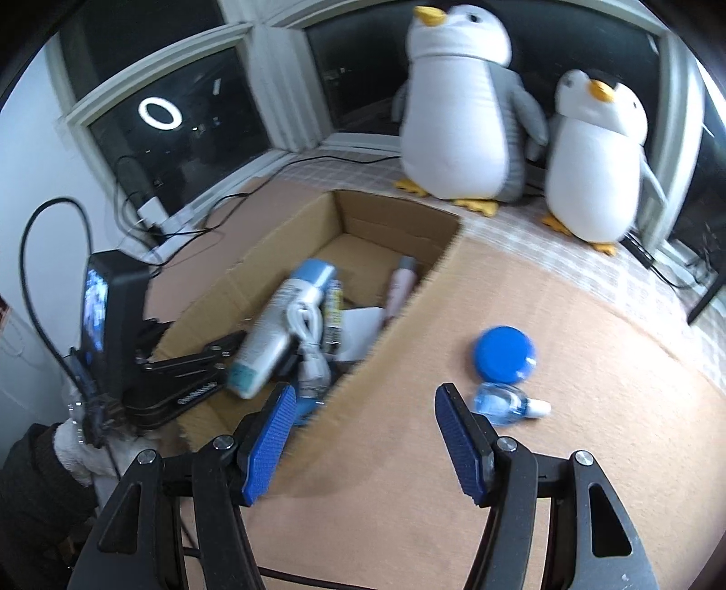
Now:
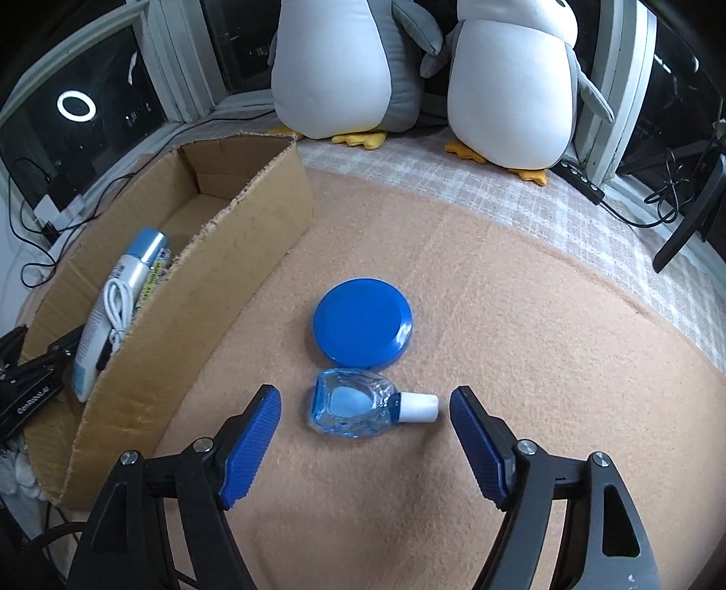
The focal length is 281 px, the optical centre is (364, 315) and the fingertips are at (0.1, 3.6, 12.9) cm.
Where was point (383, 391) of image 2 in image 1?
[517, 398]
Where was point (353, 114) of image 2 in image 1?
[475, 185]
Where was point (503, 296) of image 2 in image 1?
[584, 342]
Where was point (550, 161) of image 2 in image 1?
[617, 238]
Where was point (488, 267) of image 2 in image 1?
[575, 322]
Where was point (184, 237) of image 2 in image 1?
[346, 271]
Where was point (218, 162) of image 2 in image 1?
[374, 213]
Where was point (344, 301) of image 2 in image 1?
[494, 340]
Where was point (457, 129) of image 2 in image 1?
[552, 208]
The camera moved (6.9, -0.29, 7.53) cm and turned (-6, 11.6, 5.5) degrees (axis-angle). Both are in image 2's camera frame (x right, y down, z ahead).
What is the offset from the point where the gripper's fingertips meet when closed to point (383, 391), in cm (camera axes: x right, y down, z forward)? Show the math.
Same point in image 1: (517, 398)
Lens distortion: too large to triangulate
Depth by eye: about 12.1 cm
Right of the camera = (x - centre x) * depth / focal length = (383 - 364) * 12.1 / 281 = 0.8 cm
Down from the camera = (y - centre y) * depth / focal length = (391 - 315) * 12.1 / 281 = 3.3 cm
Offset = (right, down, depth) - fingertips = (0.8, 3.3, 12.1) - (0.1, 3.6, 12.9) = (0.7, -0.3, -0.8) cm
Is that point where the fingertips would close? yes
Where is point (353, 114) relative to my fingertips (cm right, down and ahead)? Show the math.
Same point in image 1: (475, 185)
Lens distortion: too large to triangulate
Depth by eye: about 21.9 cm
Right of the camera: about -1.1 cm
Down from the camera: about -19.2 cm
Offset = (right, down, depth) - fingertips = (-1.1, -19.2, 21.9) - (0.1, 3.6, 12.9) = (-1.2, -22.8, 9.0) cm
Is that point where the fingertips would close? no
